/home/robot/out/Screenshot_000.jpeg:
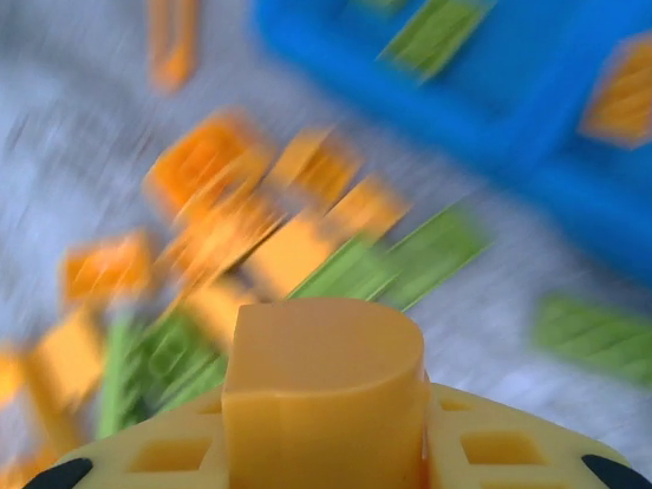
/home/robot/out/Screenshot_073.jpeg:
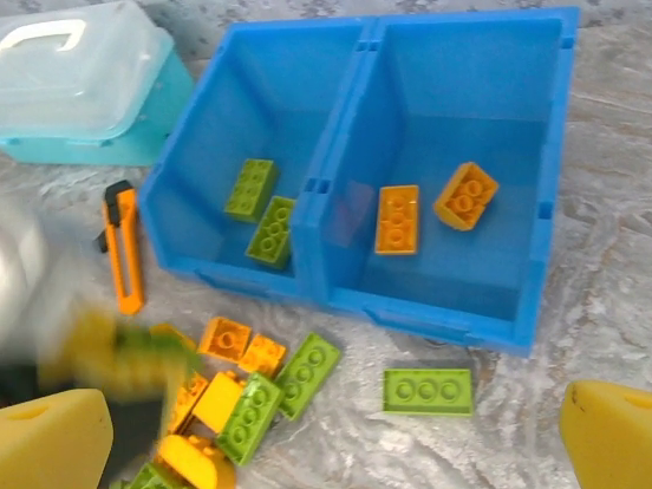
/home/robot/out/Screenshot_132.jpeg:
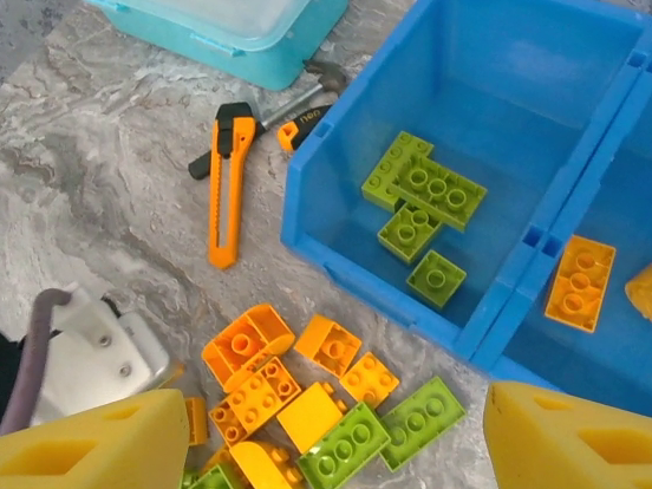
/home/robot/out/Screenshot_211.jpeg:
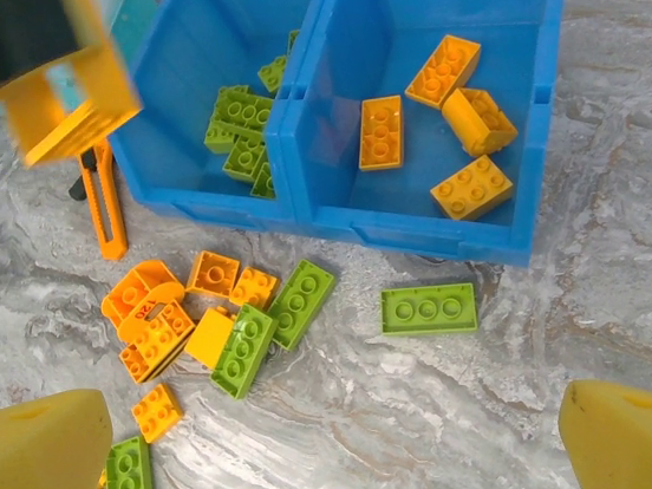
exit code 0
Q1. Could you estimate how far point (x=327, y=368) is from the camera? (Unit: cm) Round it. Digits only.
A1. 34

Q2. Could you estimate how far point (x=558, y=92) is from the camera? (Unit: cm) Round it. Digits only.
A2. 36

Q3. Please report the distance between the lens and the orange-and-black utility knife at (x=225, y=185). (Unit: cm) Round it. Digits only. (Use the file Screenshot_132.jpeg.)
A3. 41

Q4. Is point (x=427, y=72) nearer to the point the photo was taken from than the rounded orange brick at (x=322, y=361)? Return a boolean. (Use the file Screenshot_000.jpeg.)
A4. False

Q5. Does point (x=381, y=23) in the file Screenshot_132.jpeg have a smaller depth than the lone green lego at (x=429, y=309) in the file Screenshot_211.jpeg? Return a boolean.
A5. False

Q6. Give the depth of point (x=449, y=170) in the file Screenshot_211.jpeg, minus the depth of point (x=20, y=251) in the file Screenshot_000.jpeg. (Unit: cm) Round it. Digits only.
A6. 7

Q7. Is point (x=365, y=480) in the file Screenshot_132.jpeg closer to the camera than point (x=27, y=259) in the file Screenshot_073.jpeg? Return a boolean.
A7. False

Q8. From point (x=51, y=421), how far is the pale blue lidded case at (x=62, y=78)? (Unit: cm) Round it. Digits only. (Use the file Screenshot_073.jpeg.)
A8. 48

